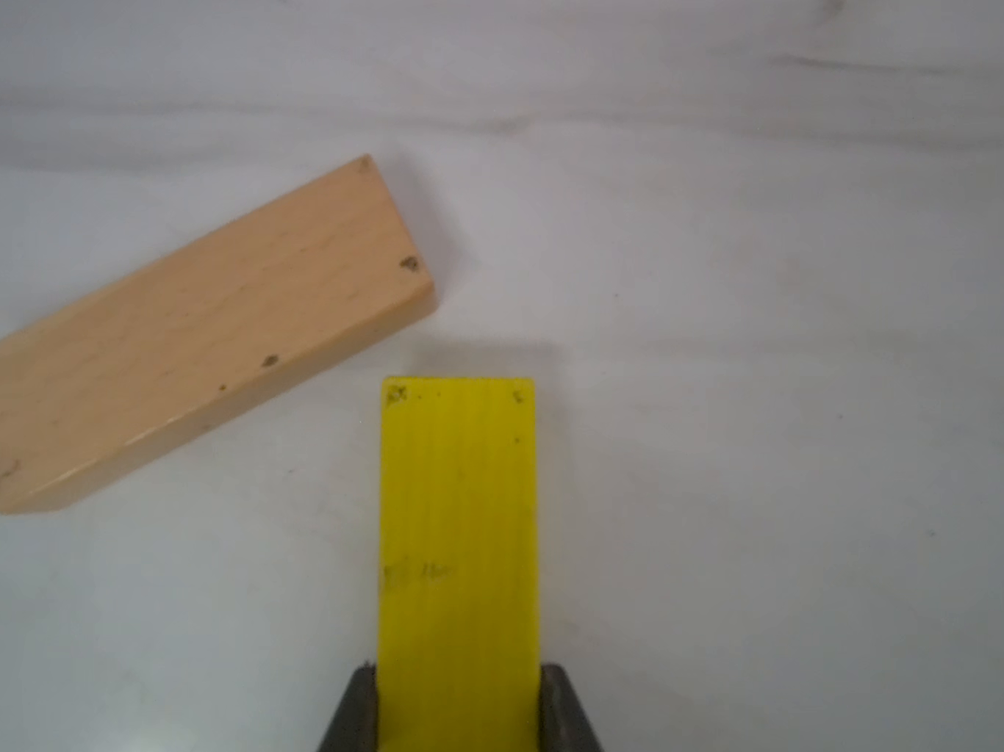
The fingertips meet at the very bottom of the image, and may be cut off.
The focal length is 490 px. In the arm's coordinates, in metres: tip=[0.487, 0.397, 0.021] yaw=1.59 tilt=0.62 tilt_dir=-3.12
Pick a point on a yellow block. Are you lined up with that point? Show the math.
Yellow block: pixel (458, 622)
Spot straight below the gripper: (457, 703)
Gap right in the image ≈ -0.001 m
Gap up in the image ≈ 0.017 m
Image right, in the arm's axes = (cos(yaw), sin(yaw)) = (cos(1.59), sin(1.59)) = (-0.019, 1.000)
Image up, in the arm's axes = (-sin(yaw), cos(yaw)) = (-1.000, -0.019)
Move = gap right × image right + gap up × image up = -0.001 × (-0.019, 1.000) + 0.017 × (-1.000, -0.019) = (-0.017, -0.001) m
Target = tip + move = (0.487, 0.397) + (-0.017, -0.001) = (0.470, 0.396) m
Distance to move = √((-0.017)² + (-0.001)²) = 0.017 m
Lined up (within 0.02 m)? 0.017 < 0.02, so yes
